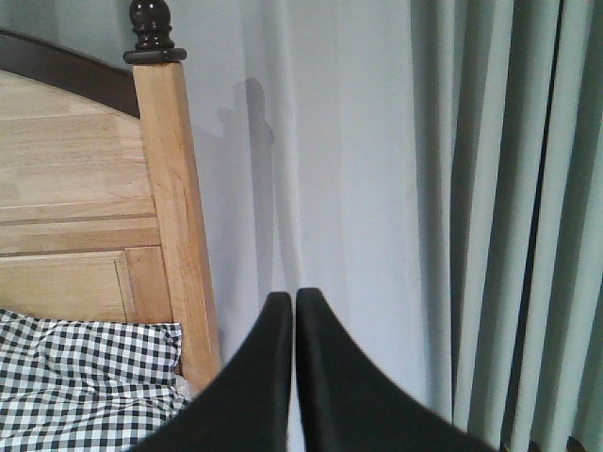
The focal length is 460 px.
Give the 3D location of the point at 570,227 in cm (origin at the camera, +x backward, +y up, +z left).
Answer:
(-101.9, -4.6, -60.1)

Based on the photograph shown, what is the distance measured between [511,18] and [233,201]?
23.86 inches

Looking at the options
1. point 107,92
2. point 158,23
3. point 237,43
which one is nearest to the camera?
point 158,23

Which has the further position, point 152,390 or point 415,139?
point 415,139

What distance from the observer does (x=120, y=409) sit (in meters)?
0.658

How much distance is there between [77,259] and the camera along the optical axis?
2.508 feet

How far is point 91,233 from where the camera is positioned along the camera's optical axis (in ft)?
2.492

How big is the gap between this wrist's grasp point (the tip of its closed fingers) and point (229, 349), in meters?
0.898

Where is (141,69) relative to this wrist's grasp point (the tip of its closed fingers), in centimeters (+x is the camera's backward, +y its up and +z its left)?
(-53.5, 22.2, 21.1)

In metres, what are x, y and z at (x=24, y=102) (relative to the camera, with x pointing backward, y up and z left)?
(-0.704, 0.156, 0.400)

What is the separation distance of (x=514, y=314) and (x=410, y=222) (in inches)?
14.79

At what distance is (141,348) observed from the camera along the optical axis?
2.443 feet

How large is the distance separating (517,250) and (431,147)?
0.296 meters

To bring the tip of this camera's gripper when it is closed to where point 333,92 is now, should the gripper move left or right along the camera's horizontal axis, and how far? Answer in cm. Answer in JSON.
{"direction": "right", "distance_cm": 7.1}

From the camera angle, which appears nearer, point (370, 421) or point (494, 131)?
point (370, 421)

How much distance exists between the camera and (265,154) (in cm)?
85.6

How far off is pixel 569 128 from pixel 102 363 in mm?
928

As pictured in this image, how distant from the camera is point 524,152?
3.050 ft

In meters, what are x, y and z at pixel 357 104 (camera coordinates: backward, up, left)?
(-0.843, 0.182, -0.118)

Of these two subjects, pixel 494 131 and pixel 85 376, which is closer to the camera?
pixel 85 376

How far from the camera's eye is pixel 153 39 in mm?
649

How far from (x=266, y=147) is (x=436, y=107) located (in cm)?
33.7

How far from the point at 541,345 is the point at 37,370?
3.274 feet

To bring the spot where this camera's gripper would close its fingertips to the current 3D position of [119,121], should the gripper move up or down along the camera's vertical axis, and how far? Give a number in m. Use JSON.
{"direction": "up", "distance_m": 0.158}

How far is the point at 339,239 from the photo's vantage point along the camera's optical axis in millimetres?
894

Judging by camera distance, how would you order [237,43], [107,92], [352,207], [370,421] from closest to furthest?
[370,421], [107,92], [237,43], [352,207]

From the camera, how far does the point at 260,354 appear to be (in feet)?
0.290
